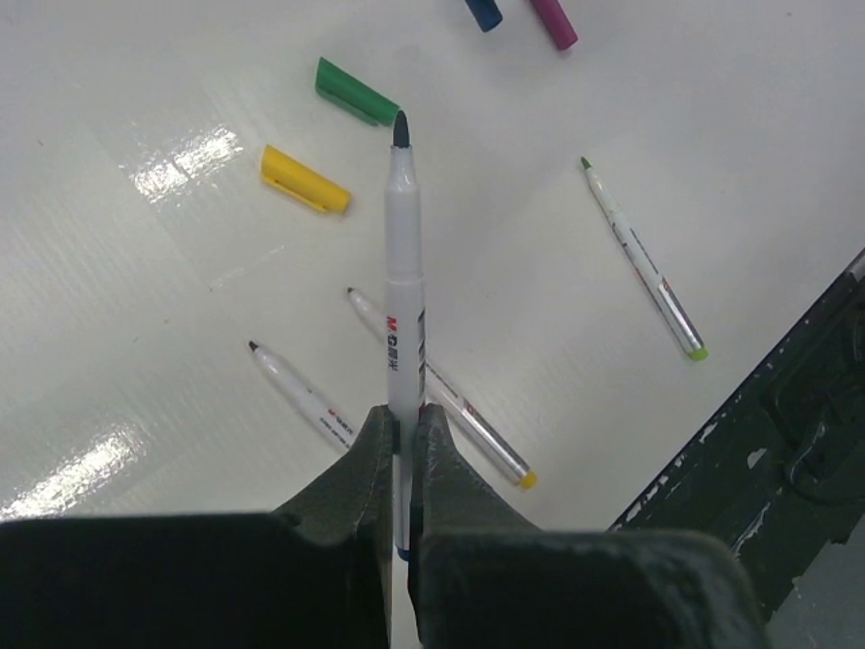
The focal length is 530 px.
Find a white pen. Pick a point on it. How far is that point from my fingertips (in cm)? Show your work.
Where the fingertips would meet: at (410, 417), depth: about 14.8 cm
White pen: at (656, 283), depth: about 30.0 cm
Ahead = object depth - fingertip depth = 30.0 - 14.8 = 15.2 cm
Right of the fingertips: about 13.2 cm
Down from the fingertips: about -5.1 cm
Straight-line distance = sqrt(ahead^2 + right^2 + down^2) = sqrt(15.2^2 + 13.2^2 + (-5.1)^2) = 20.8 cm
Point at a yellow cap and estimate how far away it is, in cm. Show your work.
Pixel: (284, 172)
Edge pixels: (262, 160), (345, 209)
Apparent size = sqrt((345 - 262)^2 + (209 - 160)^2) = 96 px
Real size: about 4.0 cm
Distance from the camera = focal length * real size / apparent size = 530 * 4.0 / 96 = 22.1 cm
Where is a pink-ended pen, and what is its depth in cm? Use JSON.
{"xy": [569, 37], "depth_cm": 29.0}
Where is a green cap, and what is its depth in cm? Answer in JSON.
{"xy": [338, 87], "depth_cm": 24.0}
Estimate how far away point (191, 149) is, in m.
0.224
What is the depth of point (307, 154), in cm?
24.1
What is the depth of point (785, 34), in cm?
36.8
